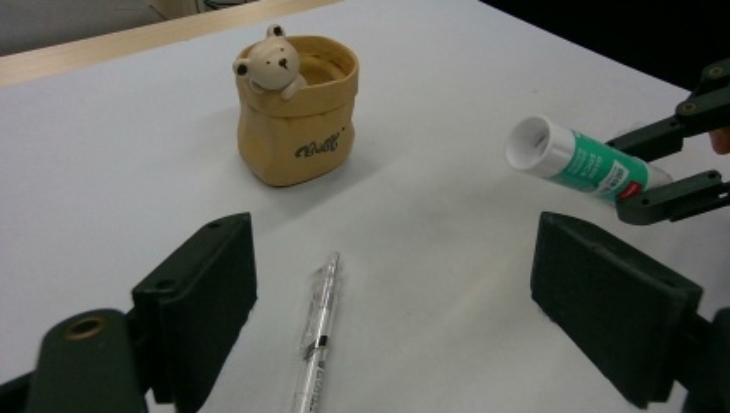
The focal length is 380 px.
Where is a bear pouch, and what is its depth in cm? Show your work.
Position in the image: (295, 129)
Edge pixels: (241, 110), (352, 110)
Span in the image = 352 - 241 = 111 px
Real span ≈ 7.1 cm
Distance from the camera = focal length * real span / span in the image = 380 * 7.1 / 111 = 24.3 cm
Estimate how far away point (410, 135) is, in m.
0.323
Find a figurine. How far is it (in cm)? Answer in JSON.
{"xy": [269, 64], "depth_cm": 19.5}
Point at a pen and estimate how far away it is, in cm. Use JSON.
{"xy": [315, 339], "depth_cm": 19.1}
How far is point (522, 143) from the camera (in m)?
0.166
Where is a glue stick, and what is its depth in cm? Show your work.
Position in the image: (553, 152)
Edge pixels: (576, 188), (598, 141)
Span in the image = sqrt((598 - 576)^2 + (188 - 141)^2) = 52 px
Real span ≈ 2.2 cm
Distance from the camera = focal length * real span / span in the image = 380 * 2.2 / 52 = 16.1 cm
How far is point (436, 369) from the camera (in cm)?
19.5
